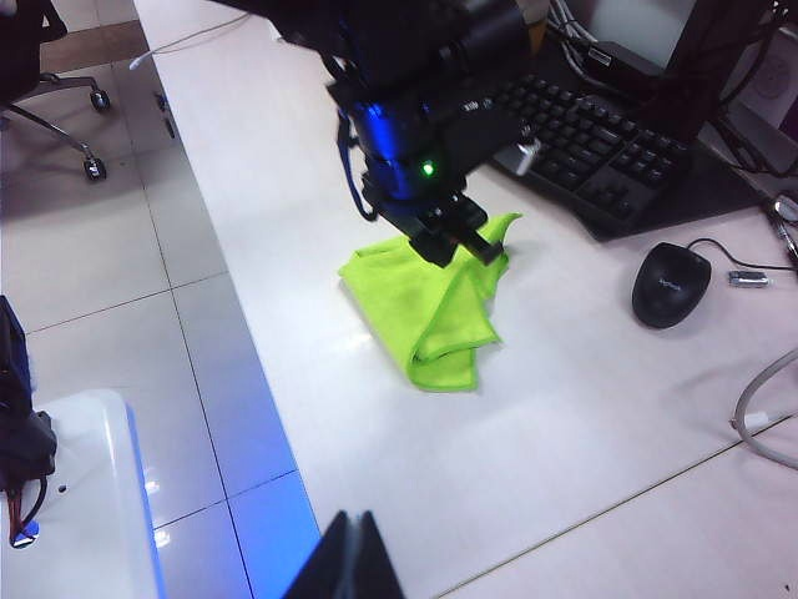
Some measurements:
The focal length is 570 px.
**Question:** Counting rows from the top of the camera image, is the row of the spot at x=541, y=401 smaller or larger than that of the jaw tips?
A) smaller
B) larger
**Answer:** A

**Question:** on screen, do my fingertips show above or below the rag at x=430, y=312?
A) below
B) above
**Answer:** A

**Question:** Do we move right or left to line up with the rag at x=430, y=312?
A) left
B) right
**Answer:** B

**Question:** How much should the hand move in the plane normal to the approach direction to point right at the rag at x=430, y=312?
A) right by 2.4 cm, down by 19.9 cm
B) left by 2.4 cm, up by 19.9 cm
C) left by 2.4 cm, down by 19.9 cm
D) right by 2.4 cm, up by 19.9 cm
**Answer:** A

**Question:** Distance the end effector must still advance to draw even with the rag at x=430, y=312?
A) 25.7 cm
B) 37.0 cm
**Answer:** B

